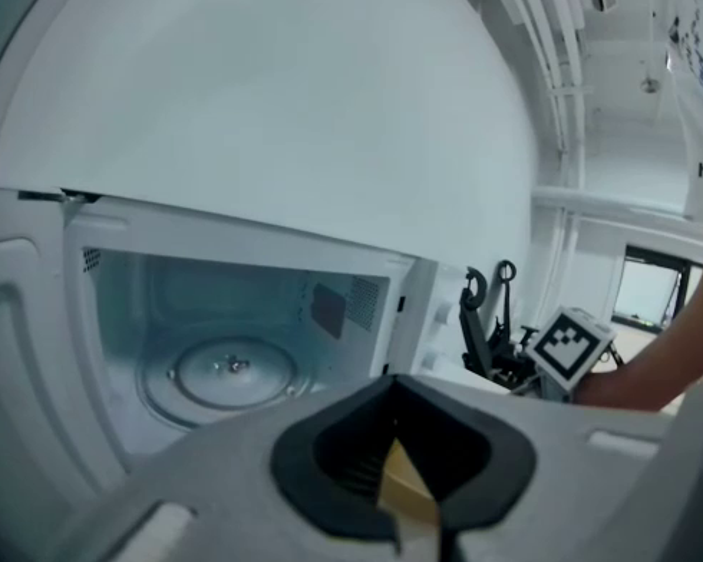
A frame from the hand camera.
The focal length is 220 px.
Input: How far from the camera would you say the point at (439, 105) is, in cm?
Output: 72.6 centimetres
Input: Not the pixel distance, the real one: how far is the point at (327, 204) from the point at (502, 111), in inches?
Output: 65.5 inches
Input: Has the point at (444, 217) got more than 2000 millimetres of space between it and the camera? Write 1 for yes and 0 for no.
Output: 0
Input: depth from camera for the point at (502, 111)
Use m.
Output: 1.109 metres
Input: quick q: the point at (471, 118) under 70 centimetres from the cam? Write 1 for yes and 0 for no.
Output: 0
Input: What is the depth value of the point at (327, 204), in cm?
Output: 57.9 centimetres
